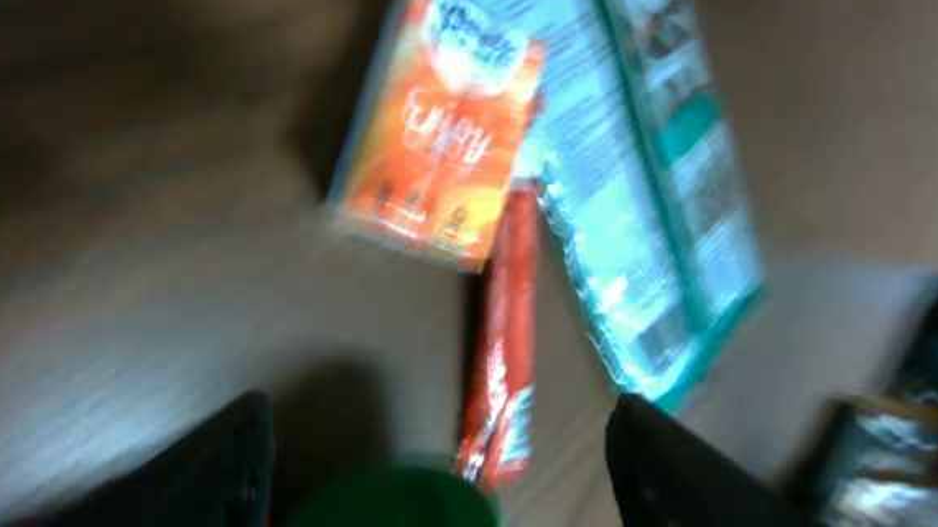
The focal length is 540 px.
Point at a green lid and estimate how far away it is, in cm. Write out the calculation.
Location: (415, 496)
Edges: (308, 496), (484, 496)
Size in pixels = 484 − 308 = 176 px
True size ≈ 5.5 cm
Depth = focal length × true size ÷ size in pixels = 540 × 5.5 ÷ 176 = 16.9 cm
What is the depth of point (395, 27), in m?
0.156
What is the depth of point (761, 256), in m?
0.356
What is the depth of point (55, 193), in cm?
12.9
